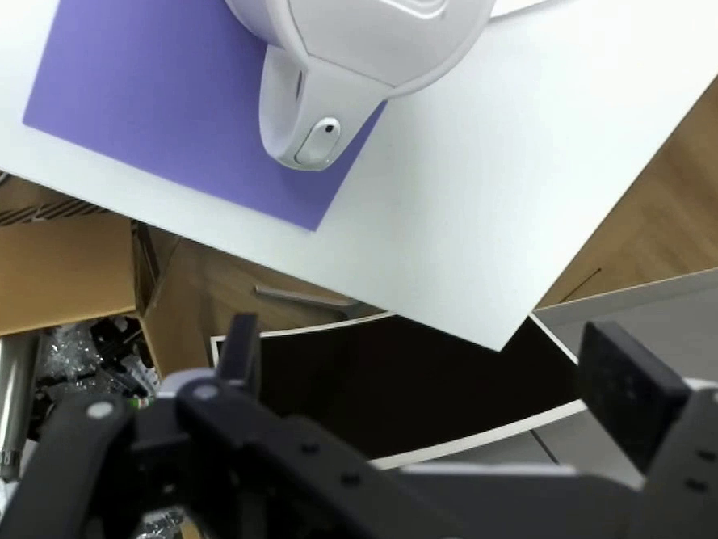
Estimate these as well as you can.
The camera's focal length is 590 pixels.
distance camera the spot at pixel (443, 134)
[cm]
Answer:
54.7 centimetres
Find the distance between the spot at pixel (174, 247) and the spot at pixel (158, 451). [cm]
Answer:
97.8 centimetres
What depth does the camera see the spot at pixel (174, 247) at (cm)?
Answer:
103.8 centimetres
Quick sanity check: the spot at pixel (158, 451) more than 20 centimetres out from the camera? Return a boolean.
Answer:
False
